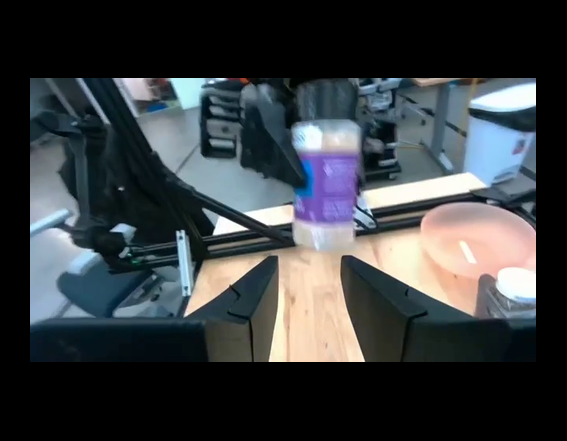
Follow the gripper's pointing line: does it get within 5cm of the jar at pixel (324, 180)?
Yep
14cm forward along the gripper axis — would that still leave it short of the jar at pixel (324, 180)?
Nope
